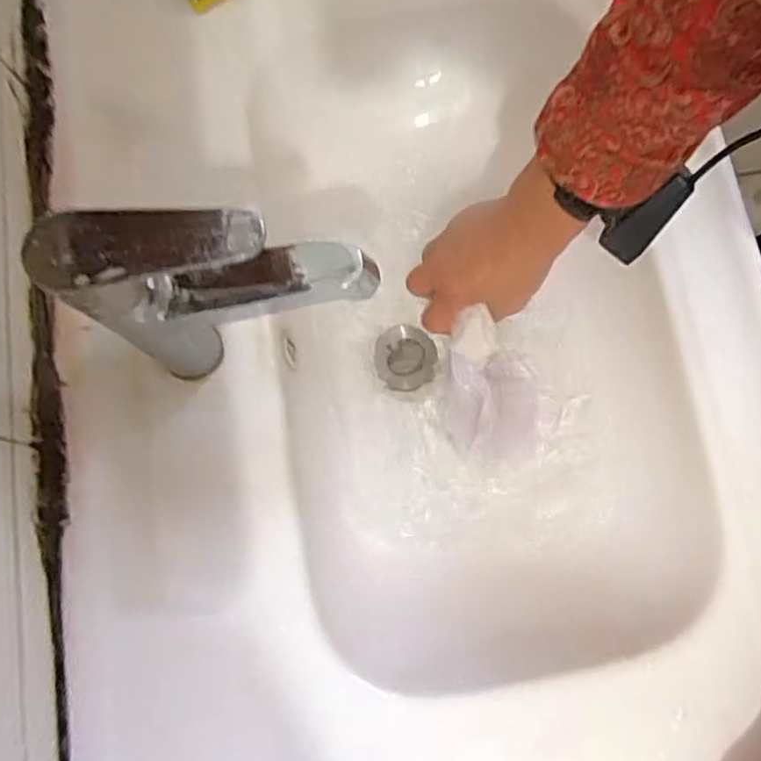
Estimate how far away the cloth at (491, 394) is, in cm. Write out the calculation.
Opposite edges: (487, 310), (487, 462)
Real span ≈ 12.4 cm
Span in the image = 462 − 310 = 152 px
Focal length ≈ 680 px
Distance from the camera = focal length × real span / span in the image = 680 × 12.4 / 152 = 55.5 cm
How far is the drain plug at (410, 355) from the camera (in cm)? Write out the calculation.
Opposite edges: (406, 324), (406, 394)
Real span ≈ 6.4 cm
Span in the image = 394 − 324 = 70 px
Distance from the camera = focal length × real span / span in the image = 680 × 6.4 / 70 = 62.2 cm
